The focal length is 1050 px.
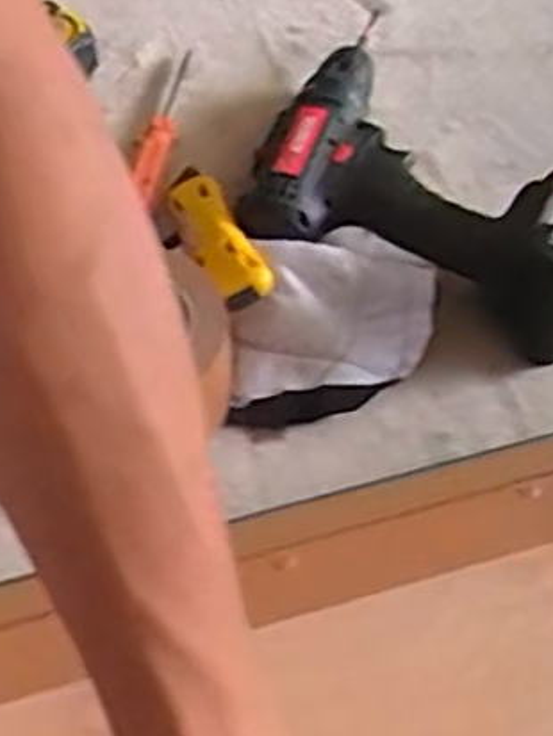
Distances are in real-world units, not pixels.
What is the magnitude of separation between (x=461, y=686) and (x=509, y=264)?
21.5 cm

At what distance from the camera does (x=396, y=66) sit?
732 millimetres

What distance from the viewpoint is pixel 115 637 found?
0.284 metres

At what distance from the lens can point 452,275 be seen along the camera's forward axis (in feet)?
1.870

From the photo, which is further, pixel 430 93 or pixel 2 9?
pixel 430 93

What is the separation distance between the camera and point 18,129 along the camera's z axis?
0.812 feet

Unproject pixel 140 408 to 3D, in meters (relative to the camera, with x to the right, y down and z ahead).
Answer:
(-0.035, 0.010, 0.271)

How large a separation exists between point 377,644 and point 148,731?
17.3cm

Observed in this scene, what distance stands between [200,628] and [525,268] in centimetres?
30.7

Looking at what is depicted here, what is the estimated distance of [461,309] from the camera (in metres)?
0.568

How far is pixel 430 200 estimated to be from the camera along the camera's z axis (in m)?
0.576

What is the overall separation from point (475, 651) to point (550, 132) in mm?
360

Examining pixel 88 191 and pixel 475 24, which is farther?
pixel 475 24

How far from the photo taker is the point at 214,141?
663 mm

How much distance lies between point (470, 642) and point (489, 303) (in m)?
0.191

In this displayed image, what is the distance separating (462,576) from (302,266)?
0.186 metres

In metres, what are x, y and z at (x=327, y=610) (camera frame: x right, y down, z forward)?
(0.022, 0.101, 0.451)

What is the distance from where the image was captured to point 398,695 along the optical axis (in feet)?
1.411

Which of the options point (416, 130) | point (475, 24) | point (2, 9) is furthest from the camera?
point (475, 24)

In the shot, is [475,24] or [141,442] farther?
[475,24]

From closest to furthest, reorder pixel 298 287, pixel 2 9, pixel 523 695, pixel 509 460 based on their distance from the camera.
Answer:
1. pixel 2 9
2. pixel 523 695
3. pixel 509 460
4. pixel 298 287

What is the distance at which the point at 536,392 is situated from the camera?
1.777 feet

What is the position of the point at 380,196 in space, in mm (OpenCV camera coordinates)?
(59, -97, 587)
